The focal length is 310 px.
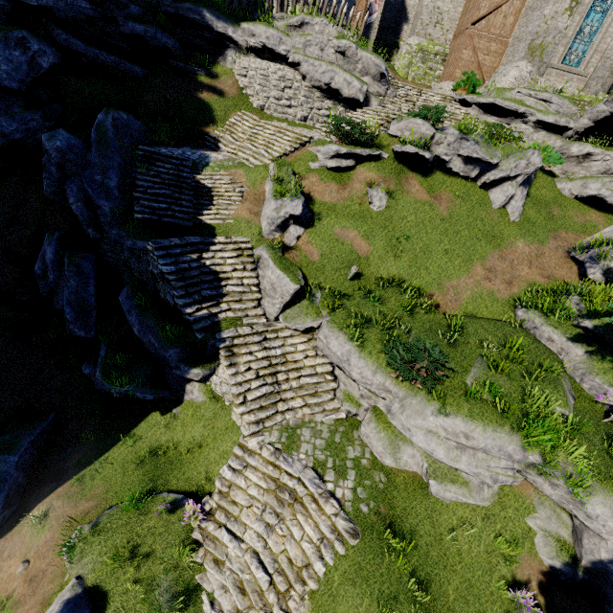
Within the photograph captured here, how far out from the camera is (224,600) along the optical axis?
7.78m

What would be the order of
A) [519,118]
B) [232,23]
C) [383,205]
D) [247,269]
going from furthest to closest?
[519,118], [232,23], [383,205], [247,269]

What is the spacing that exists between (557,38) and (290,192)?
19.8 m

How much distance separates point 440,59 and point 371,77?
359 inches

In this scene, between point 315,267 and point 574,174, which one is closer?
point 315,267

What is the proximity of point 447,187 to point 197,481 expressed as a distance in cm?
1694

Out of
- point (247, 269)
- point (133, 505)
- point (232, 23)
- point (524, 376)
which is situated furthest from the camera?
point (232, 23)

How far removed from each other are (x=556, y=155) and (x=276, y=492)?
22.1 metres

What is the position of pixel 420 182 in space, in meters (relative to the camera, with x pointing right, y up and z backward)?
(5.83, 6.32, -15.62)

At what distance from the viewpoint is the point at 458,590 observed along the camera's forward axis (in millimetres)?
7457

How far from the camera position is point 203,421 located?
10492 millimetres

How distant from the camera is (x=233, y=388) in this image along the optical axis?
10.3m

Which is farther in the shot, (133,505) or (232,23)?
(232,23)

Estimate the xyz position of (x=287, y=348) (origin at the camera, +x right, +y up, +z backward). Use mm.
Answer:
(-714, -1593, -11719)

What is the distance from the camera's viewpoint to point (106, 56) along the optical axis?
47.8 ft

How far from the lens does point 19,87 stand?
1236cm

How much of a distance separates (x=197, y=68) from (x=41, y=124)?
8776 millimetres

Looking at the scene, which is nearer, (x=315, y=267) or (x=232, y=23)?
(x=315, y=267)

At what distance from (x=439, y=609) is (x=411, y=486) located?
8.67 feet

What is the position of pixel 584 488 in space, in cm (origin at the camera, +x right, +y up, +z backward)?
(638, -416, -703)

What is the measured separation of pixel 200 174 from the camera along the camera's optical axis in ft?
47.6

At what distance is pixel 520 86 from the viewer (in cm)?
1934

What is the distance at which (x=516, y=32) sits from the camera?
66.9 ft
